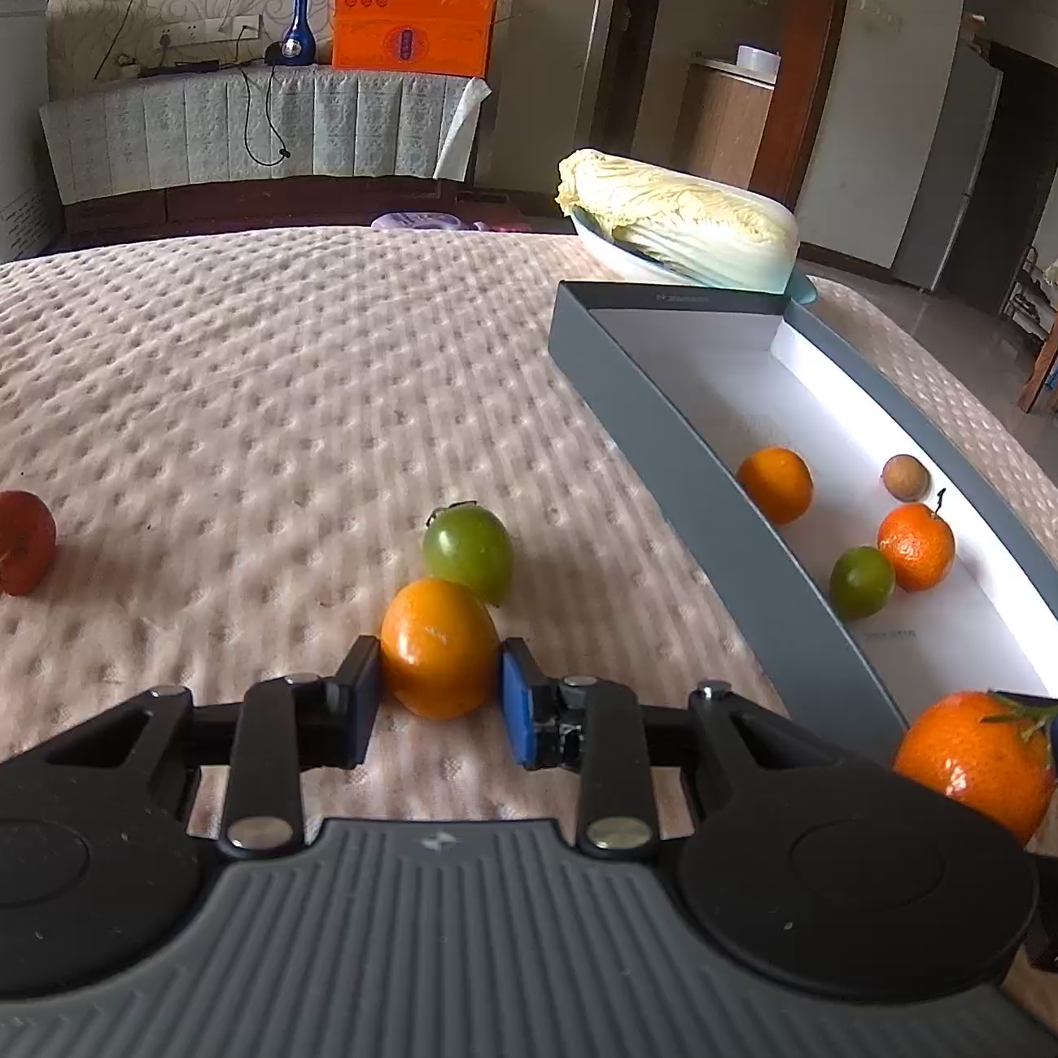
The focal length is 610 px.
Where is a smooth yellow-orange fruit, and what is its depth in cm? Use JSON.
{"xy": [435, 633], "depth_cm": 13.8}
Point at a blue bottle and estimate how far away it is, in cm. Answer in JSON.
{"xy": [295, 45], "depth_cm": 132.7}
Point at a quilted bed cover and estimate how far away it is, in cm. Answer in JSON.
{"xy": [241, 424], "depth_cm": 24.2}
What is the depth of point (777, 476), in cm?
20.7
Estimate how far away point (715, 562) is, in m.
0.20
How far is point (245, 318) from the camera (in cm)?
30.7
